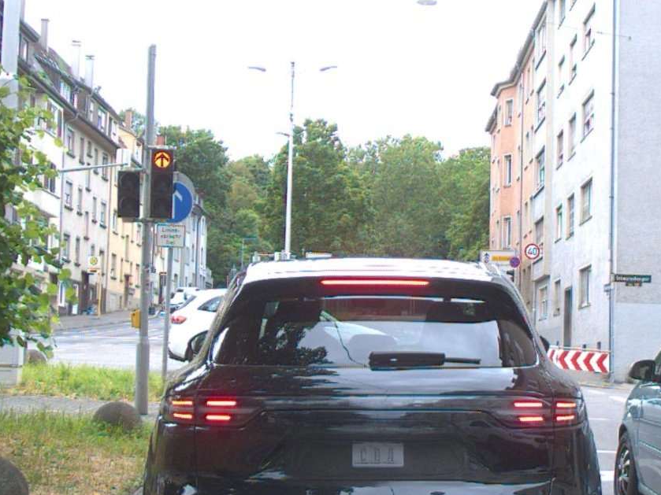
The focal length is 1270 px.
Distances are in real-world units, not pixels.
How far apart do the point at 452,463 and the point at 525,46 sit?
54.2m

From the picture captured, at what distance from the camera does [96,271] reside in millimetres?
73153

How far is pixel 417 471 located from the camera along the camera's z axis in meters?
4.91

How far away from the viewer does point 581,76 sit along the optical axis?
4331cm

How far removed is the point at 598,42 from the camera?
40.0 metres

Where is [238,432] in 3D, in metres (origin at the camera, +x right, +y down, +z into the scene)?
(-0.35, 0.68, 4.89)

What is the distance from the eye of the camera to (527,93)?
2351 inches

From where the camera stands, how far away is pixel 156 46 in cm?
1598

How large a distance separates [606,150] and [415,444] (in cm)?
3469

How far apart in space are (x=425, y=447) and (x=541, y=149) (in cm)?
4839

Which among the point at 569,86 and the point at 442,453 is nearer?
the point at 442,453

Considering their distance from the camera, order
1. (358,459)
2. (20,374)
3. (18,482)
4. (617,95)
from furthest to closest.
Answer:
1. (617,95)
2. (20,374)
3. (18,482)
4. (358,459)

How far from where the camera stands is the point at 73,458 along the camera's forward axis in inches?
403

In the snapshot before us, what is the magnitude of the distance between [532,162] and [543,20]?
5.65 metres

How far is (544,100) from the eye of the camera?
173 ft

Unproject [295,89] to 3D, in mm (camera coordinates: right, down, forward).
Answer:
(-1288, -5595, 47461)

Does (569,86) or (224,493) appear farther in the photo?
(569,86)

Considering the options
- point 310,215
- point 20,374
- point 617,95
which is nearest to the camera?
point 20,374

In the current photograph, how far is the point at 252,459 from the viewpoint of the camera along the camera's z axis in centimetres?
489

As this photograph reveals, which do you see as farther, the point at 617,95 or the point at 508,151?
the point at 508,151

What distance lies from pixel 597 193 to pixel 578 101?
18.3 ft

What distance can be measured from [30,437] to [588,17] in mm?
34941

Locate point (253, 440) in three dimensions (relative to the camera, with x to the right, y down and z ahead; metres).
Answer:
(-0.30, 0.71, 4.92)
